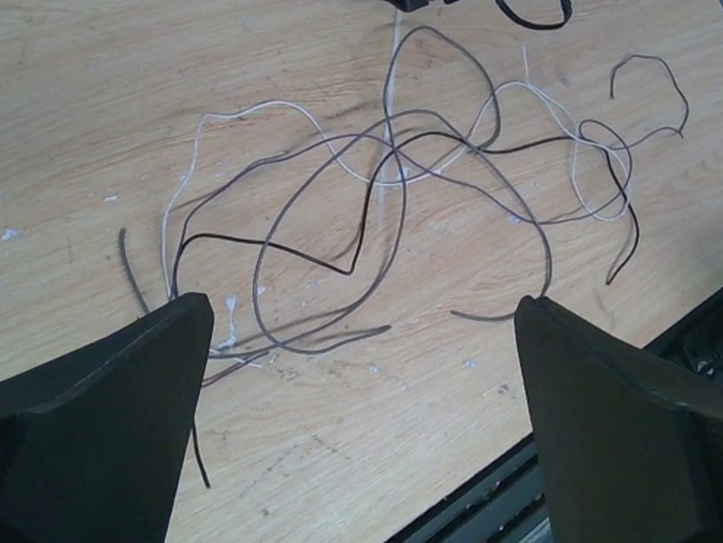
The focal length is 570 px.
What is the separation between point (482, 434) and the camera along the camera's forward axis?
0.48 meters

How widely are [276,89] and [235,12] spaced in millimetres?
73

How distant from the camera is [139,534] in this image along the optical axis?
106 millimetres

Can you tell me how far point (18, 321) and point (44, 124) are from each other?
0.451ft

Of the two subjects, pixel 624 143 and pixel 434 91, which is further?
pixel 624 143

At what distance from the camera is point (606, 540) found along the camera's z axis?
9.5 cm

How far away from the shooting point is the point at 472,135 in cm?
52.4

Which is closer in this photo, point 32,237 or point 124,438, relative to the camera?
point 124,438

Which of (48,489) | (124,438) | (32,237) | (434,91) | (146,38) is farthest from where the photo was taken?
(434,91)

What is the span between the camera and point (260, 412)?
41.6 centimetres

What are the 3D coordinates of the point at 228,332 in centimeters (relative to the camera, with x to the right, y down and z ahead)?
(-9.6, 4.4, 41.7)

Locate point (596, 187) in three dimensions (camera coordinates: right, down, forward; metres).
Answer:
(0.236, -0.084, 0.569)

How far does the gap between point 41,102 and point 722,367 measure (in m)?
0.65

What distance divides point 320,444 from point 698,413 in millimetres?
379

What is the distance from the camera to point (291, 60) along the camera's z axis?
47.0cm

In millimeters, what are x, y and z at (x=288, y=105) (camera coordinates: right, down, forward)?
(-60, -136, 462)

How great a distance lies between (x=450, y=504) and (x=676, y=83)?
1.721 ft

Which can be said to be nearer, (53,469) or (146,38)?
(53,469)

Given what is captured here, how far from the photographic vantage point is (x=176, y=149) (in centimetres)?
42.3

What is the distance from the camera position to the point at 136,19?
1.402 feet

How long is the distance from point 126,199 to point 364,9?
0.885ft

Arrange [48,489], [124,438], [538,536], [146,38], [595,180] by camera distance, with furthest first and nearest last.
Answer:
[595,180]
[538,536]
[146,38]
[124,438]
[48,489]

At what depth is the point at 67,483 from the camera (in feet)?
0.26
